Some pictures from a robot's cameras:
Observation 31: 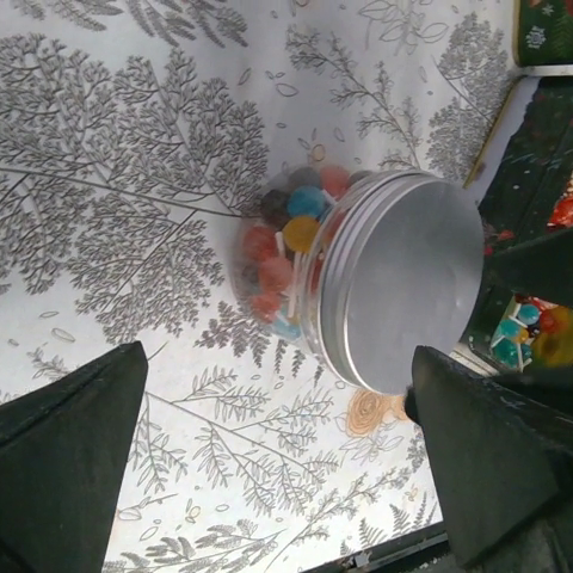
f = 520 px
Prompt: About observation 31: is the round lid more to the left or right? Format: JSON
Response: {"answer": "right"}

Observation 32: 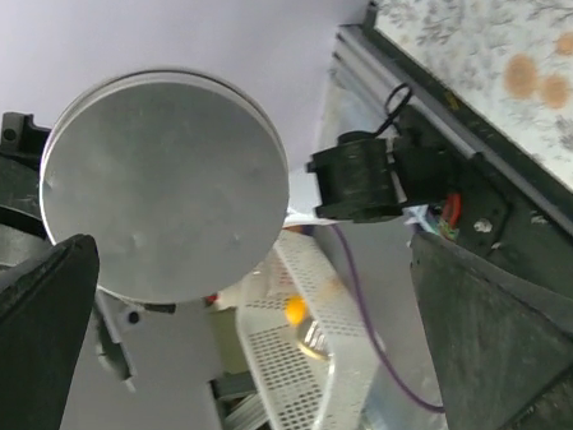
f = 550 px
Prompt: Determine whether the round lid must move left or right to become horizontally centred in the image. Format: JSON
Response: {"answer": "right"}

